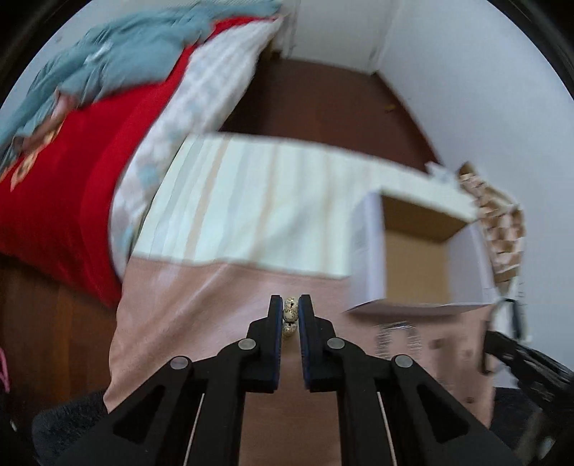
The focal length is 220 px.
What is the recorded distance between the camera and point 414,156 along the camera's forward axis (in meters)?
1.10

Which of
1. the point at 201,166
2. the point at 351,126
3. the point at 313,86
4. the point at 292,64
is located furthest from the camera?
the point at 292,64

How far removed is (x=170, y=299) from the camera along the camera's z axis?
0.670 feet

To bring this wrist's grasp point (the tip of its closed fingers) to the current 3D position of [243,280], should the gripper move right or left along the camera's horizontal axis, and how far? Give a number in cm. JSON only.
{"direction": "left", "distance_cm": 4.7}

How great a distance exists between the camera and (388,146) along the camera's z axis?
1.08 meters

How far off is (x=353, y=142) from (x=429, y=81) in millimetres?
789

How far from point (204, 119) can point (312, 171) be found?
9.14 inches

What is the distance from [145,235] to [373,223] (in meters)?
0.26

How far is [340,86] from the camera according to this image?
136.3cm

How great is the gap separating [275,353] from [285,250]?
0.18m

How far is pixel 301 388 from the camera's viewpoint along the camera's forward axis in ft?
0.62

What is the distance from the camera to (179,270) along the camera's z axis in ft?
0.73

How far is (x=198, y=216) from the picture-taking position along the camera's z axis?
0.833 feet

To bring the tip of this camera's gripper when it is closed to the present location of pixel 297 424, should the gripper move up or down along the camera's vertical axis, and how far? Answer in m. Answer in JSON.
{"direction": "down", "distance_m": 0.152}

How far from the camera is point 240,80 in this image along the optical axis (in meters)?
0.45

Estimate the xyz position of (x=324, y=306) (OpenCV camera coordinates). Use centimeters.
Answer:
(3.8, 6.8, 23.0)

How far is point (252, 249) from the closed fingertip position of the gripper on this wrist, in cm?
11.6

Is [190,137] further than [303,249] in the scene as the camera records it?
Yes

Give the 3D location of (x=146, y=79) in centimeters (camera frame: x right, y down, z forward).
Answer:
(-30.8, -35.4, 29.7)

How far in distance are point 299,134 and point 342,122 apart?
1.047 feet

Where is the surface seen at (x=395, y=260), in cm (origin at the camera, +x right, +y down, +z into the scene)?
(14.0, 2.2, 26.5)

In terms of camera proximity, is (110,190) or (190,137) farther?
(190,137)

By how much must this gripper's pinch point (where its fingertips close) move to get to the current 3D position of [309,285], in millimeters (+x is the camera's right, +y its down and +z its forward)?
(22, 11, 107)

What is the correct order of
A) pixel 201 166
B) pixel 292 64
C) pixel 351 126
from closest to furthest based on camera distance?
pixel 201 166
pixel 351 126
pixel 292 64

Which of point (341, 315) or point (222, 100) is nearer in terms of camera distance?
point (341, 315)

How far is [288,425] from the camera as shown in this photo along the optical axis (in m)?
0.17

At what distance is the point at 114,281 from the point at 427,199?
52.9cm
